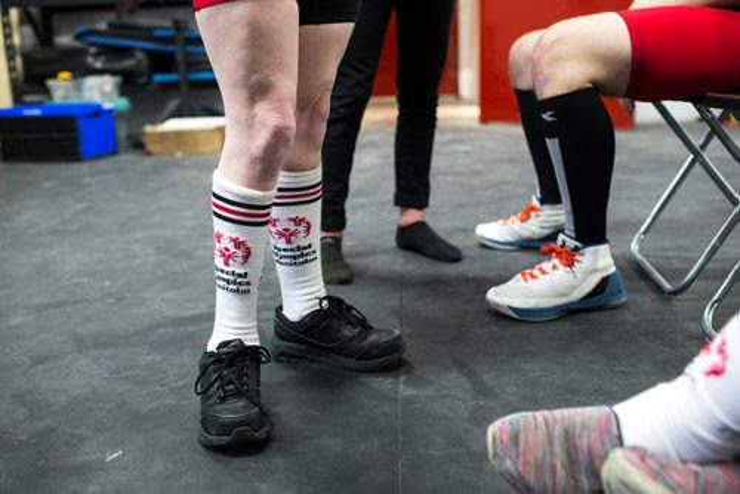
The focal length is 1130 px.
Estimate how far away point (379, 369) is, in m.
2.341
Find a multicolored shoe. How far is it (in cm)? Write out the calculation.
Position in the image: (561, 284)
Edges: (489, 303), (617, 269)
Size in the image = √((617 - 489)² + (303 - 269)²) = 132 px
Real size ≈ 30.6 cm
Distance = focal length · real size / size in the image = 1130 · 30.6 / 132 = 262.0 cm
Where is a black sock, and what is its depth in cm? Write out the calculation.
Position in the image: (580, 160)
Edges: (573, 92), (591, 243)
Size in the image = √((591 - 573)² + (243 - 92)²) = 152 px
Real size ≈ 33.3 cm
Distance = focal length · real size / size in the image = 1130 · 33.3 / 152 = 247.6 cm
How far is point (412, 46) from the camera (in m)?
3.028
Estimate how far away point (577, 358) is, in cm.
236.6
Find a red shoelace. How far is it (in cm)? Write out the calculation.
Position in the image: (551, 262)
Edges: (521, 277), (576, 252)
Size in the image = √((576 - 521)² + (277 - 252)²) = 60 px
Real size ≈ 14.0 cm
Distance = focal length · real size / size in the image = 1130 · 14.0 / 60 = 263.7 cm
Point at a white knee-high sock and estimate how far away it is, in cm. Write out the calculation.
Position in the image: (239, 258)
Edges: (236, 337), (240, 187)
Size in the image = √((240 - 236)² + (337 - 187)²) = 150 px
Real size ≈ 28.1 cm
Distance = focal length · real size / size in the image = 1130 · 28.1 / 150 = 211.7 cm
